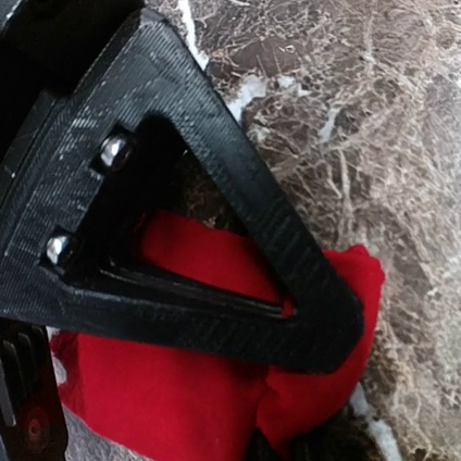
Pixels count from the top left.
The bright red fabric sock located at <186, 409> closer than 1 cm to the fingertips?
no
